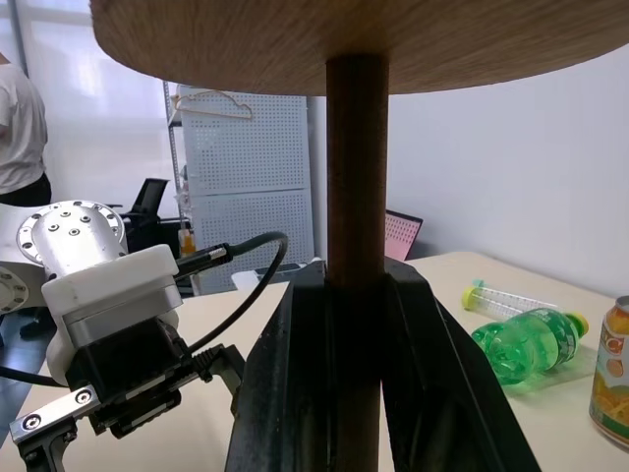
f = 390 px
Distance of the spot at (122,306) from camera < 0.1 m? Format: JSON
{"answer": false}

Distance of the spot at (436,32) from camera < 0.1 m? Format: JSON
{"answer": true}

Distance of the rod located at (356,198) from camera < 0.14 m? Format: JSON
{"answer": true}

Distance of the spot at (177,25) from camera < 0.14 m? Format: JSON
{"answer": true}

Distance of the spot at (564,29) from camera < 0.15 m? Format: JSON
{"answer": true}

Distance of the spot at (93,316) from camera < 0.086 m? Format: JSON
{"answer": false}

